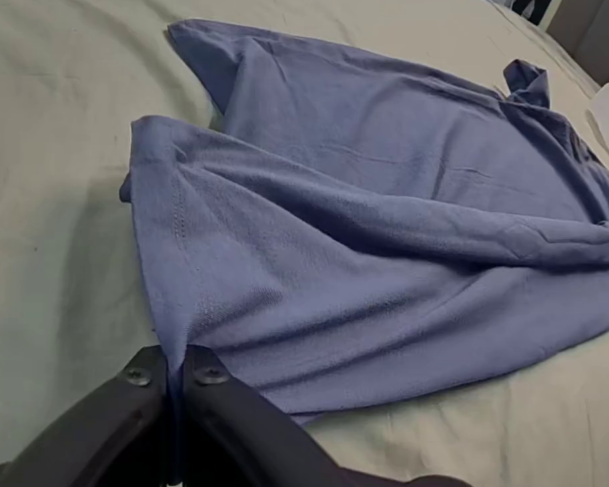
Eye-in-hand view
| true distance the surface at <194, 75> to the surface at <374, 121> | 15 cm |
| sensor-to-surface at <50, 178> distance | 17 cm |
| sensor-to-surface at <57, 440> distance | 6 cm |
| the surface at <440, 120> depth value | 36 cm |
